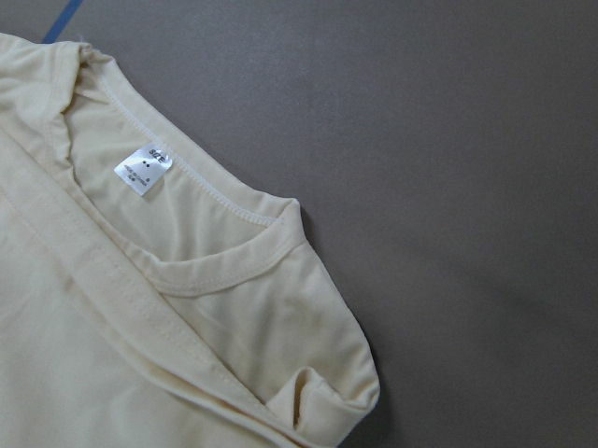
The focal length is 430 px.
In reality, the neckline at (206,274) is 2.7 inches wide.
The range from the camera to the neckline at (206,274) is 8.2 inches.
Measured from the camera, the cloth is 8.1 inches away.
